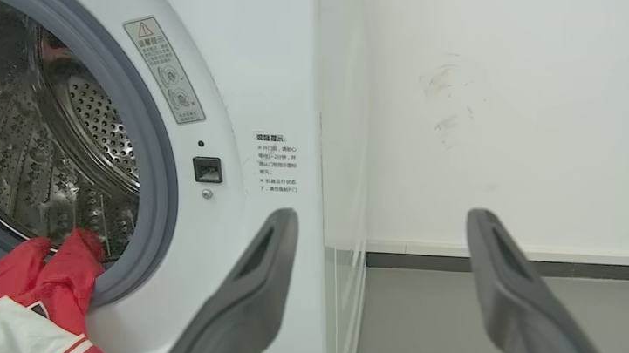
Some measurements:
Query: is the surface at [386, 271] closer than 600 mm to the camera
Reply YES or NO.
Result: NO
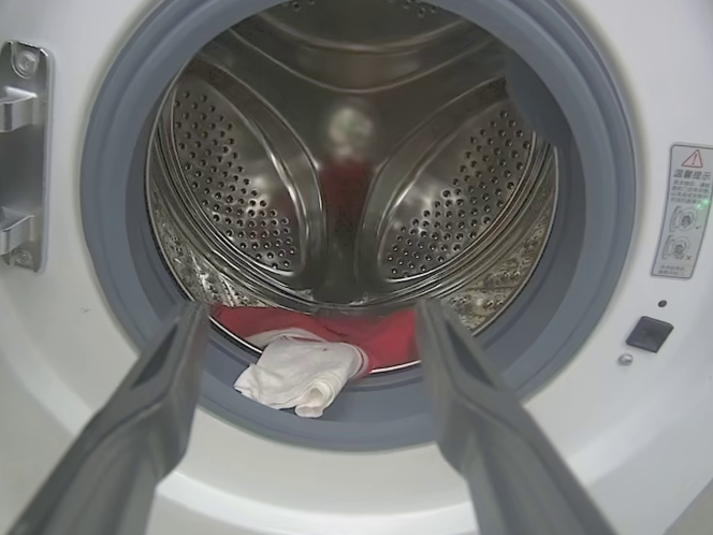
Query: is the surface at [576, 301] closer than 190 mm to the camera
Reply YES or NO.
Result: NO
